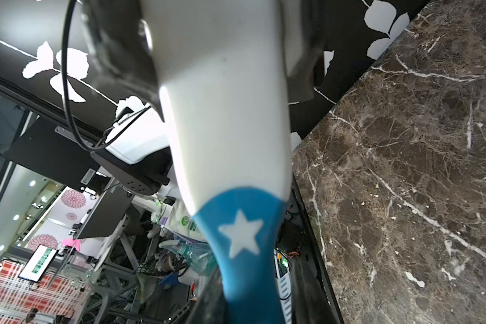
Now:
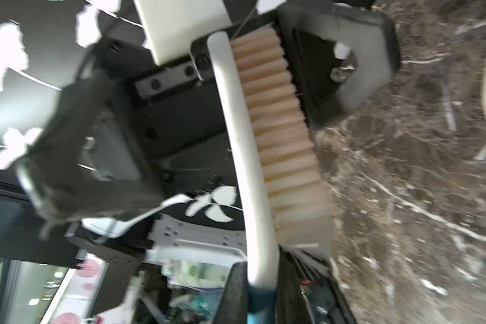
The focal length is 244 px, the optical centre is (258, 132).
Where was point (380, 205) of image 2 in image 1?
[380, 200]
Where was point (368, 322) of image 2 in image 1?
[345, 297]
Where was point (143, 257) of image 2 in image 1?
[157, 190]
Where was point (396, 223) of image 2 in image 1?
[392, 219]
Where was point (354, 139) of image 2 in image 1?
[369, 136]
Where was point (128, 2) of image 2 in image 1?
out of view
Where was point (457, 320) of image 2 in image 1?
[429, 310]
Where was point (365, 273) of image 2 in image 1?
[352, 256]
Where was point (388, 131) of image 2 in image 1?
[405, 136]
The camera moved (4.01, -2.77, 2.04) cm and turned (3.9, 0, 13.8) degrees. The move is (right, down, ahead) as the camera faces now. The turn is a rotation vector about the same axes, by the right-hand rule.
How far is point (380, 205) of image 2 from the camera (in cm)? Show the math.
Match in image 1: (380, 200)
Lens distortion: small, but non-square pixels can throw off triangulation
Estimated depth ≈ 43.7 cm
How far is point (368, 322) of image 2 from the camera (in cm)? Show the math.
Match in image 1: (345, 297)
Lens distortion: small, but non-square pixels can throw off triangulation
Estimated depth ≈ 38.8 cm
